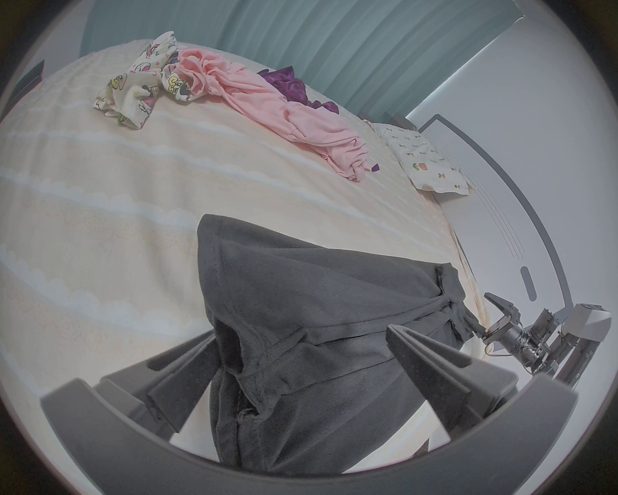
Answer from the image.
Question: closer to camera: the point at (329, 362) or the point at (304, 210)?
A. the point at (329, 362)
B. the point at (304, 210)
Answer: A

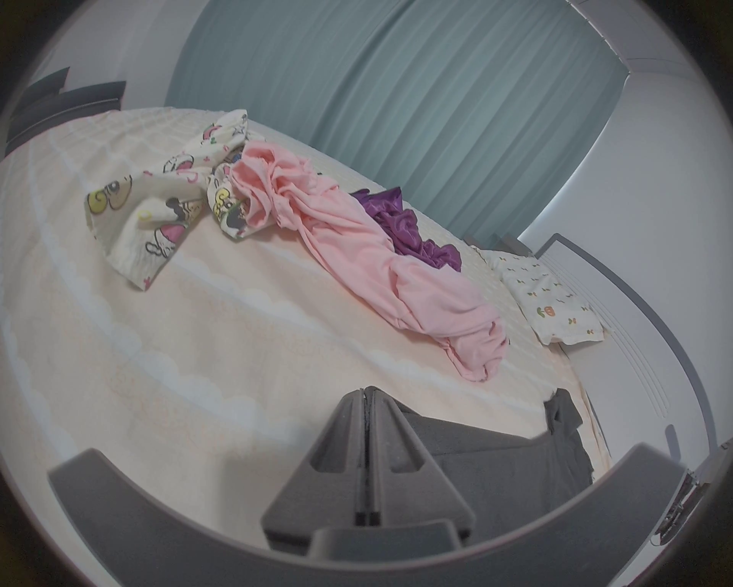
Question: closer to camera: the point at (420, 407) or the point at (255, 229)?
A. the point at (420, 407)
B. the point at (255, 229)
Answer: A

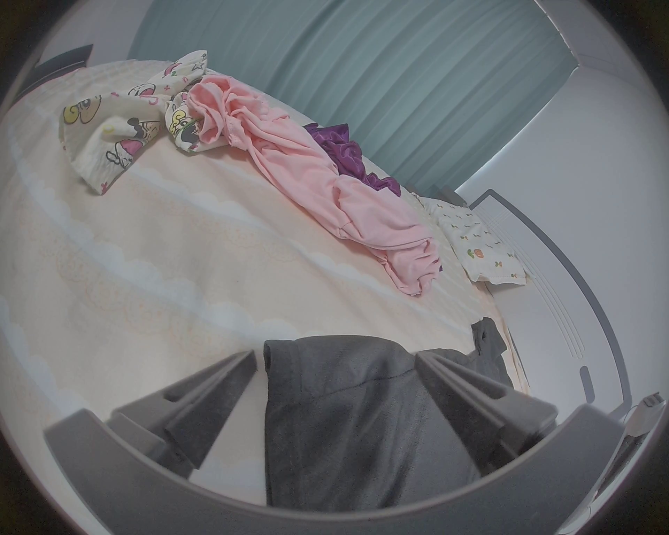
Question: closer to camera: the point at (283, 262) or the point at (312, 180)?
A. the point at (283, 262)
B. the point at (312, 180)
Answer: A

